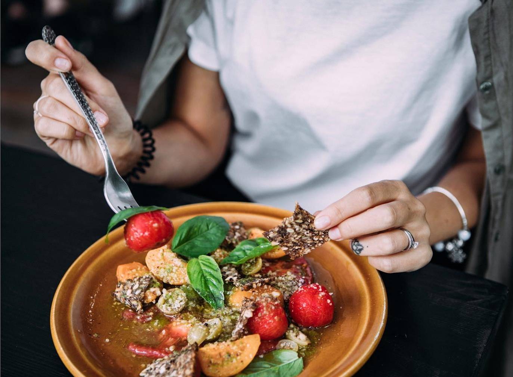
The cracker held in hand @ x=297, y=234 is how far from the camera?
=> The cracker held in hand @ x=297, y=234 sits about 48.0 cm away.
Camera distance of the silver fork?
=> Approximately 54.8 cm.
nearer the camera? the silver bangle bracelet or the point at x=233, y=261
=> The closer one is the point at x=233, y=261.
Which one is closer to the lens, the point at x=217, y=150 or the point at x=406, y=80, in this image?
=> It's the point at x=406, y=80.
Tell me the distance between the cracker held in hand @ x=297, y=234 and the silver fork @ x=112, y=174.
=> Roughly 16.5 cm in a straight line.
